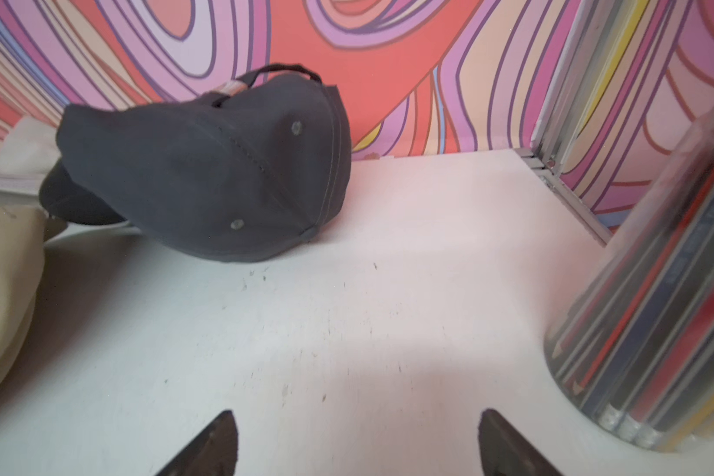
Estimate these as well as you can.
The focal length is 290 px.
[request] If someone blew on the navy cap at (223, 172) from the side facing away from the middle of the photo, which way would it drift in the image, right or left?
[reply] right
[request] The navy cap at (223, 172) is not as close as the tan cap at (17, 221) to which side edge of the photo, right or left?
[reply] left
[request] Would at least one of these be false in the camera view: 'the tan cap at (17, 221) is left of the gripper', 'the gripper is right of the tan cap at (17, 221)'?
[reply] no
